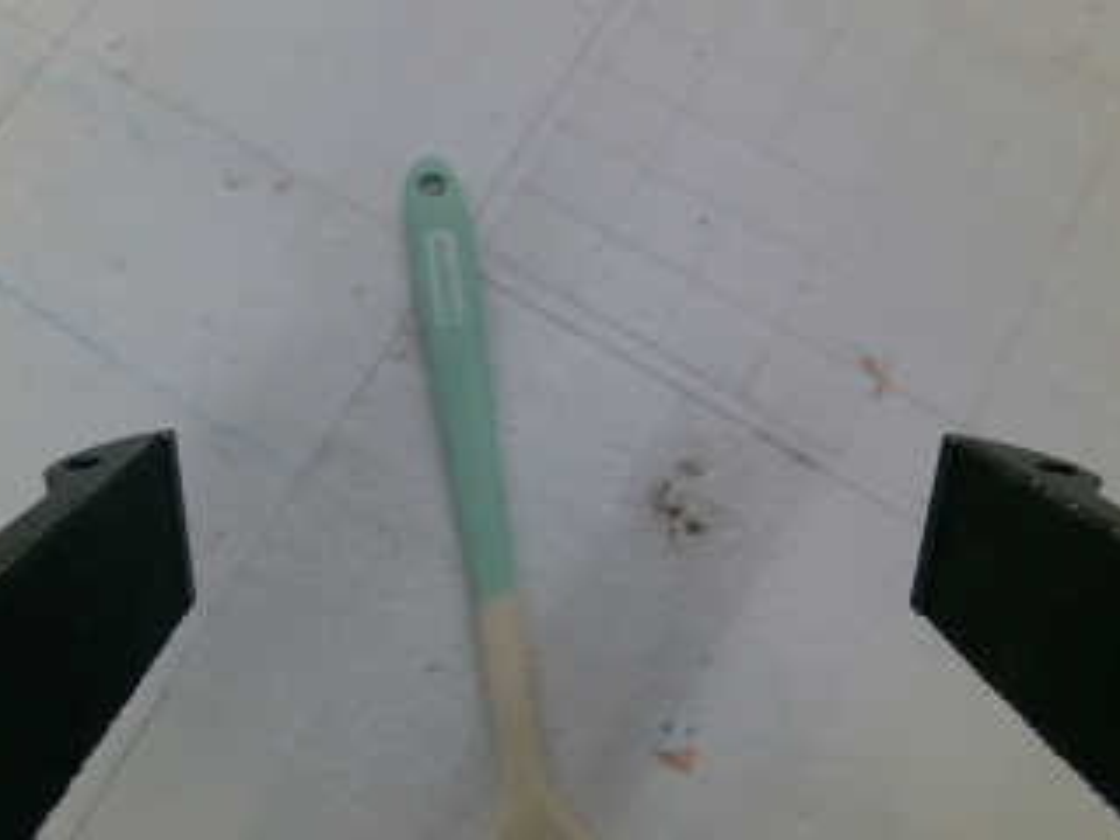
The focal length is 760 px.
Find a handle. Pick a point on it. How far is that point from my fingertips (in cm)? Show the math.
Where the fingertips would meet: pixel (541, 470), depth: about 11.4 cm
Handle: pixel (442, 246), depth: about 18.8 cm
Forward = object depth - fingertip depth = 18.8 - 11.4 = 7.4 cm
Right of the fingertips: about -1.8 cm
Down from the fingertips: about -5.0 cm
Distance = sqrt(forward^2 + right^2 + down^2) = sqrt(7.4^2 + (-1.8)^2 + (-5.0)^2) = 9.1 cm
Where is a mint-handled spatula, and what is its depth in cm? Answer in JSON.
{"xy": [463, 383], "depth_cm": 18.0}
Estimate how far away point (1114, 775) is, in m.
0.069
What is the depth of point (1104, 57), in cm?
19.0
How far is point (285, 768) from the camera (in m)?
0.166
